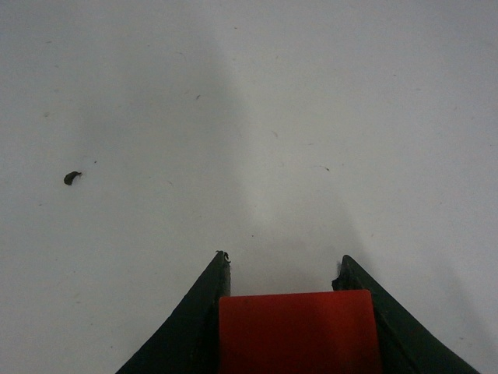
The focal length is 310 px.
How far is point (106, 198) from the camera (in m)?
0.115
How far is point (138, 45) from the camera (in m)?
0.142
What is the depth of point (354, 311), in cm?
6.9
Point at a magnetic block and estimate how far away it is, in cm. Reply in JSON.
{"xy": [320, 333], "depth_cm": 6.8}
